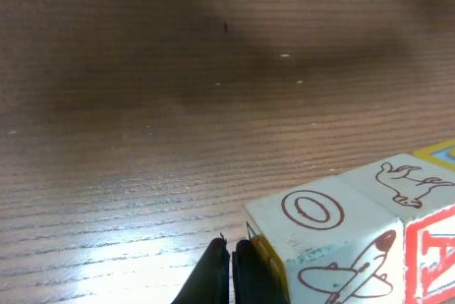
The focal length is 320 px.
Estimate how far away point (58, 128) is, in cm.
15.1
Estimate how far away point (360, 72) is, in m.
0.204
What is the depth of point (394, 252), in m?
0.081
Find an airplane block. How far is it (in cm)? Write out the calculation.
Position in the image: (325, 235)
Edge pixels: (257, 248), (402, 248)
Size in pixels = 402 − 257 = 145 px
Real size ≈ 3.7 cm
Depth = focal length × real size / size in pixels = 320 × 3.7 / 145 = 8.2 cm
